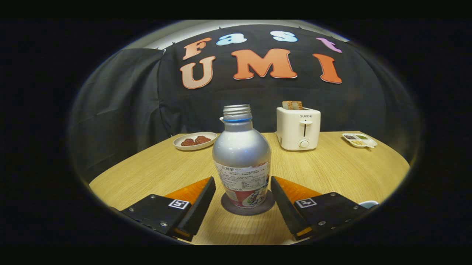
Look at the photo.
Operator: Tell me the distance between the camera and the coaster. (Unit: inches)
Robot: 6.3 in
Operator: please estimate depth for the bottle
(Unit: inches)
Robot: 4.6 in
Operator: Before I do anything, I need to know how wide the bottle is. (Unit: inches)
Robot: 2.5 in
